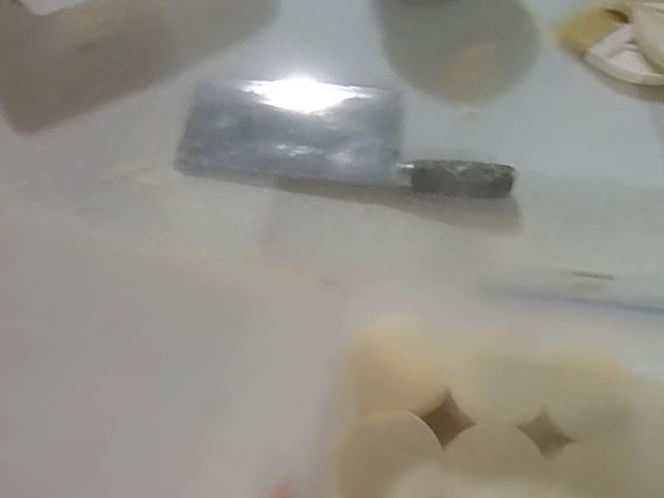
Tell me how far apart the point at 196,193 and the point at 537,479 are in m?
0.358

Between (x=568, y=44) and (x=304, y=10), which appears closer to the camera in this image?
(x=568, y=44)

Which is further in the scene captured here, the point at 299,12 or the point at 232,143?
the point at 299,12

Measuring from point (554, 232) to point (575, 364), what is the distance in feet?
0.481

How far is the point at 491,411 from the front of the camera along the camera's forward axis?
0.351m

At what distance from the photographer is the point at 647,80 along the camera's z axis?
20.12 inches

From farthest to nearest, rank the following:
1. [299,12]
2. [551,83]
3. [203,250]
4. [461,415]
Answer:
[299,12], [551,83], [203,250], [461,415]

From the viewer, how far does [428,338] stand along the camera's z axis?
0.370 m

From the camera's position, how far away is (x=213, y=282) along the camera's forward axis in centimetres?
46.6

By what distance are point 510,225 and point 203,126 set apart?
0.979 ft

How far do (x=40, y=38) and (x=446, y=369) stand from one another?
0.521 metres

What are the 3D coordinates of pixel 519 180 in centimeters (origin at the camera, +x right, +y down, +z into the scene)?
(17.8, -6.5, 49.8)

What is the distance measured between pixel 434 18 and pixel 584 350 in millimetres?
373

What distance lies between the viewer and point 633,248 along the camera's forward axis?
1.498 feet

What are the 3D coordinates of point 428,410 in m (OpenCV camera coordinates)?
(0.064, 0.107, 0.353)

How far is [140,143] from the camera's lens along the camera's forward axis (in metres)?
0.536

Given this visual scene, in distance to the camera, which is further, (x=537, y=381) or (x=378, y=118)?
(x=378, y=118)

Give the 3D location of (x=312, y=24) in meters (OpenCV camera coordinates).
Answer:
(-0.021, -0.254, 0.618)

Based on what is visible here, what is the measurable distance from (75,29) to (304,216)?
1.091 ft

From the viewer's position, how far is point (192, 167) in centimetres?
50.6

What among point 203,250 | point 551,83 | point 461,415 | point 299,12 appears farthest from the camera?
point 299,12

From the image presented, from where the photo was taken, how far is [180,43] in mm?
632

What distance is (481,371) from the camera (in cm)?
35.9
